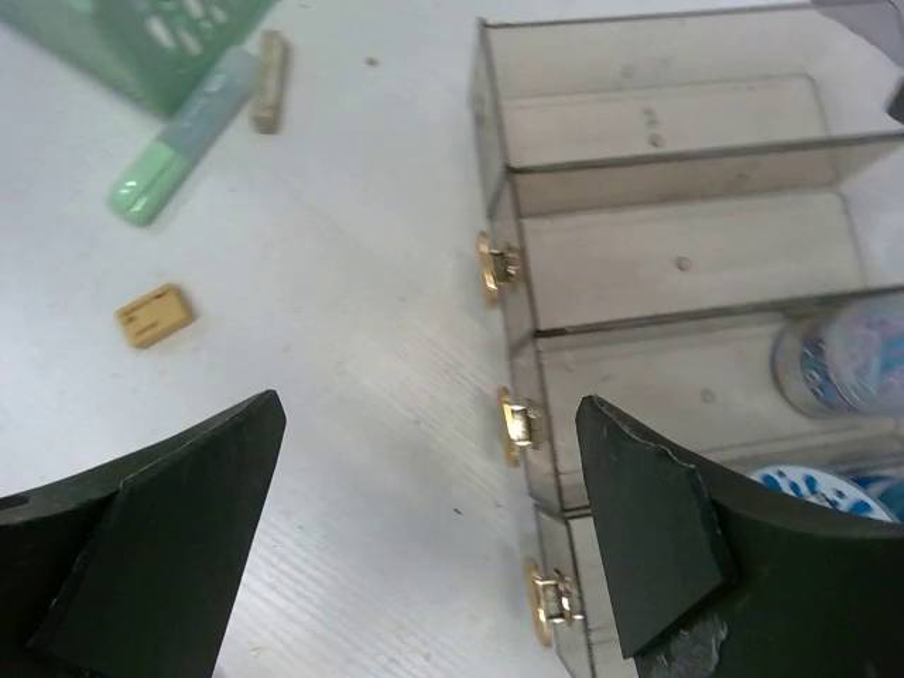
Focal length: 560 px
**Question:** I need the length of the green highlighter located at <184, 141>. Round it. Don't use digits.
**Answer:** twelve centimetres

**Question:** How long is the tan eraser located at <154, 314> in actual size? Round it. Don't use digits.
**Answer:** four centimetres

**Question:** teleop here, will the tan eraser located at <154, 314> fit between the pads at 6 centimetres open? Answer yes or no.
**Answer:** yes

